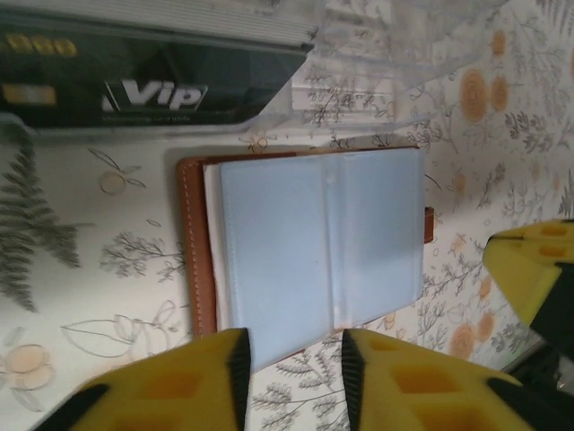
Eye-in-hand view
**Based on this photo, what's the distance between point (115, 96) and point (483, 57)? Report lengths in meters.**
That's roughly 0.274 meters.

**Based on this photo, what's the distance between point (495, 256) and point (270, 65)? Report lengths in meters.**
That's roughly 0.146 meters.

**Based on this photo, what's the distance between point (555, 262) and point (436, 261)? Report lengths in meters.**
That's roughly 0.108 meters.

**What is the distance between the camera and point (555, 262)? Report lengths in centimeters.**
The camera is 15.0 centimeters from point (555, 262).

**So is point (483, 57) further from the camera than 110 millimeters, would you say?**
Yes

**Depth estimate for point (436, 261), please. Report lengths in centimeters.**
Point (436, 261) sits about 25.7 centimeters away.

